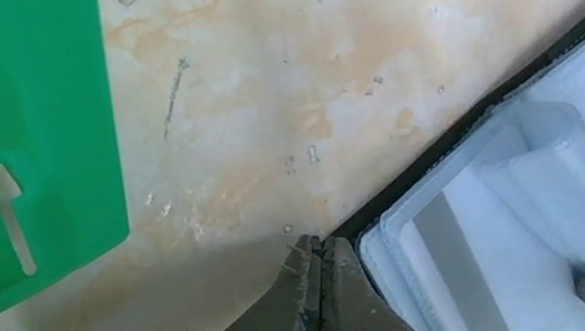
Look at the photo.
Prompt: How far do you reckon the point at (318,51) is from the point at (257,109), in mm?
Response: 23 millimeters.

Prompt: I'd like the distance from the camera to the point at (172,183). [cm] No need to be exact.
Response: 14 centimeters.

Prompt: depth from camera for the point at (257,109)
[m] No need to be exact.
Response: 0.15 meters.

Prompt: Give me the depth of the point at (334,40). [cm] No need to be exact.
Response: 16 centimeters.

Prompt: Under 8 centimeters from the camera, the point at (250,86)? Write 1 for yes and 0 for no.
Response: 0

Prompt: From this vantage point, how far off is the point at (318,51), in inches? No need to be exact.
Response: 6 inches.

